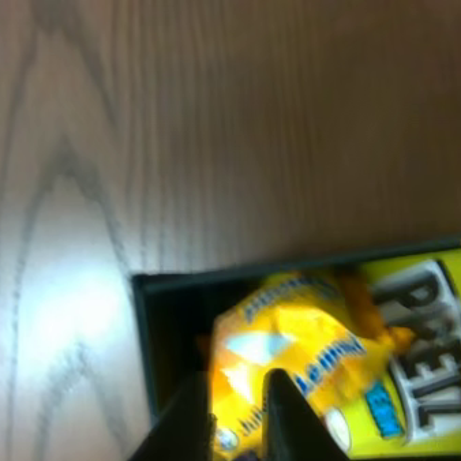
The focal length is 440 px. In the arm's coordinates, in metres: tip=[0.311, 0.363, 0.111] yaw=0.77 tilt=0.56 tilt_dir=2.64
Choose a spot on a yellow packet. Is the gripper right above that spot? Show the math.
Yellow packet: pixel (304, 368)
Where the gripper would land: (257, 369)
Offset right in the image: about 0.014 m
Offset up in the image: about 0.000 m
Image right, in the arm's axes = (cos(yaw), sin(yaw)) = (cos(0.77), sin(0.77)) = (0.718, 0.696)
Image up, in the arm's axes = (-sin(yaw), cos(yaw)) = (-0.696, 0.718)
Move = offset right * image right + offset up * image up = 0.014 * (0.718, 0.696) + 0.000 * (-0.696, 0.718) = (0.010, 0.010) m
Target = tip + move = (0.311, 0.363) + (0.010, 0.010) = (0.321, 0.373) m
Length of the move = sqrt(0.010^2 + 0.010^2) = 0.014 m
Lined up (within 0.02 m)? 0.014 < 0.02, so yes
